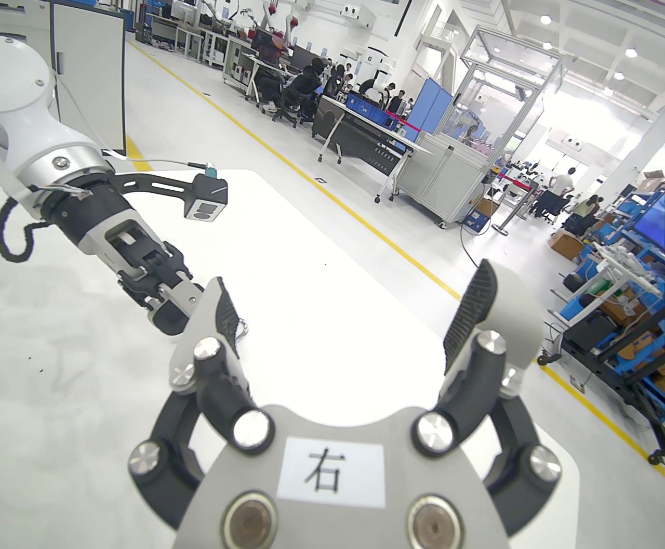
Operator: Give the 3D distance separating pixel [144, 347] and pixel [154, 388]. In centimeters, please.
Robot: 5.6 cm
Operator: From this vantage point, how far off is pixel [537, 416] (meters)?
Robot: 1.369 m
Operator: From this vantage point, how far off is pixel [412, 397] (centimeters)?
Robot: 36.4 cm
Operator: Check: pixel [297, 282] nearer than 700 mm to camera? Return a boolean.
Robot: True
